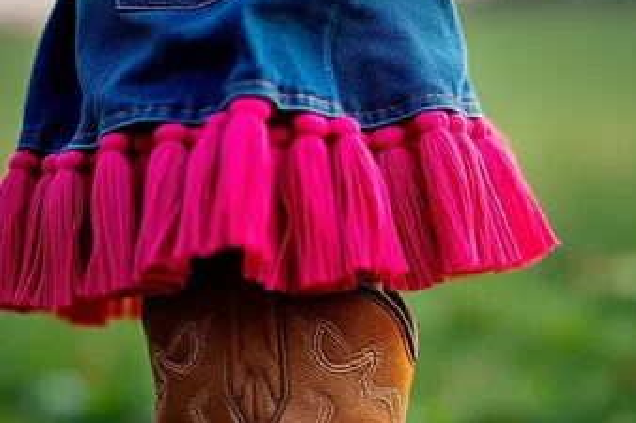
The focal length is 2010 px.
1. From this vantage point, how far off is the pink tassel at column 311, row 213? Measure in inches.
28.1 in.
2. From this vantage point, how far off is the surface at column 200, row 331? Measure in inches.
30.3 in.
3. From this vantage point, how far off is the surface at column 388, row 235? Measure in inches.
28.5 in.
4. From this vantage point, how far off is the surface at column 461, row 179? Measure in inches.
29.1 in.
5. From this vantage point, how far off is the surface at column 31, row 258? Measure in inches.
30.1 in.
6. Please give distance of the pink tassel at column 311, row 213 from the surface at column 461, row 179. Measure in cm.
6.1 cm.
